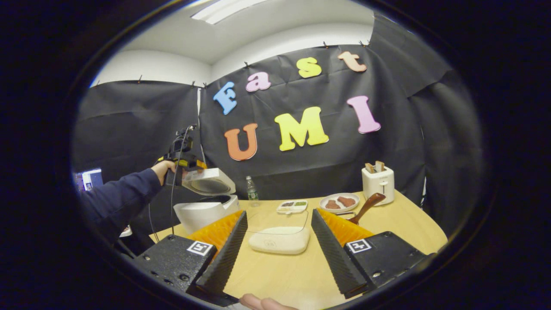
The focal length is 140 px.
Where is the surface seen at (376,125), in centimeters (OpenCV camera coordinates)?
(65.4, -23.6, 73.3)

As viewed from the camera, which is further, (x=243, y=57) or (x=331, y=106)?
(x=243, y=57)

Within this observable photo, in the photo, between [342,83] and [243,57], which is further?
[243,57]

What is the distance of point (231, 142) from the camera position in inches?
43.88

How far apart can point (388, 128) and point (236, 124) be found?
1.175 metres

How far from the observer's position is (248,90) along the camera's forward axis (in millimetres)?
1062

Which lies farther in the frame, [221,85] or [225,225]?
[221,85]

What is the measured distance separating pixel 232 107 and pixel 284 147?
24.80 inches

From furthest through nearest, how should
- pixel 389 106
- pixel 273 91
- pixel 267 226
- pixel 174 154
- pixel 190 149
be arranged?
pixel 273 91 → pixel 389 106 → pixel 267 226 → pixel 190 149 → pixel 174 154

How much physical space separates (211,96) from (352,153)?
140.0 cm

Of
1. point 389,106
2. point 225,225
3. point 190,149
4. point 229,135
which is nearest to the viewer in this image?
point 225,225

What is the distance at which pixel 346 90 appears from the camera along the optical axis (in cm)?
79.7

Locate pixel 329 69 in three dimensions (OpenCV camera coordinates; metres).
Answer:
(0.409, -0.784, 0.835)

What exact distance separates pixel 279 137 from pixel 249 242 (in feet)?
2.583

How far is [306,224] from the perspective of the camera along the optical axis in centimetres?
48.6

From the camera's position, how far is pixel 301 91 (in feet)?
3.033

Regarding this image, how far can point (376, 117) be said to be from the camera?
729 mm

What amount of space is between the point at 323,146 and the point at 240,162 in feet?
2.105

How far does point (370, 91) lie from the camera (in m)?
0.721

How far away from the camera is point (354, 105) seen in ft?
2.558

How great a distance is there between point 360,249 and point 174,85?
5.340ft

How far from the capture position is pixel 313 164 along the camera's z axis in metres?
0.897

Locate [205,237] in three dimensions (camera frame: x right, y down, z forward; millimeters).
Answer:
(-58, 74, 85)
